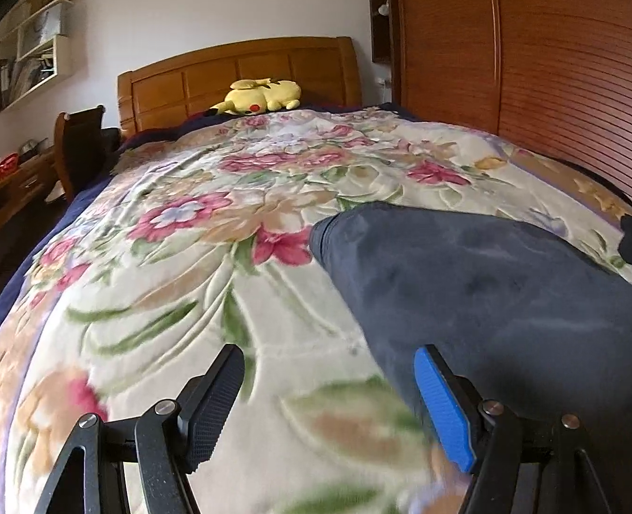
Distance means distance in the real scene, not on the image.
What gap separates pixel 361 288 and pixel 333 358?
0.063 meters

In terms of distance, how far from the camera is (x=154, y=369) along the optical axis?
0.216 m

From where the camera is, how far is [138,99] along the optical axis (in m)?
1.231

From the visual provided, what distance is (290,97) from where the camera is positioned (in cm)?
132.1

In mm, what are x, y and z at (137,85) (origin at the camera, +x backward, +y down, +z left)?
(-1196, -972, 1002)

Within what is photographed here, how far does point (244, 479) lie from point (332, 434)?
0.067 metres

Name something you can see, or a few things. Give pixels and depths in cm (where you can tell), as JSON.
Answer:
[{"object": "wooden headboard", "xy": [240, 72], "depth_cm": 136.0}, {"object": "wooden wardrobe", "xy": [549, 77]}, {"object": "bedspread", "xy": [195, 290], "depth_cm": 30.6}, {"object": "yellow plush toy", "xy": [261, 96], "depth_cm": 128.6}]

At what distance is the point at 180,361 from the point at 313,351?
0.118 metres

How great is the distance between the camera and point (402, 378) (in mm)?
161

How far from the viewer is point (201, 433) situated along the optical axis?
6.9cm

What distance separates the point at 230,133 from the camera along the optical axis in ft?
3.810

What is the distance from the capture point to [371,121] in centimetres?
118.4

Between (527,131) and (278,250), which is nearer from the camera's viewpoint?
(278,250)

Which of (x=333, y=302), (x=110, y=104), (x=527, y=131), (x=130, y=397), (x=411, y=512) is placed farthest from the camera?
(x=110, y=104)

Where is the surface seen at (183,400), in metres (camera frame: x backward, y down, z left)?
(-0.076, 0.043, 0.042)

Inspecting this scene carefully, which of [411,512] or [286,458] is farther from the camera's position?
[286,458]

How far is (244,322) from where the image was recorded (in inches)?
10.32

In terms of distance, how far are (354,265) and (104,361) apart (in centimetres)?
25.8
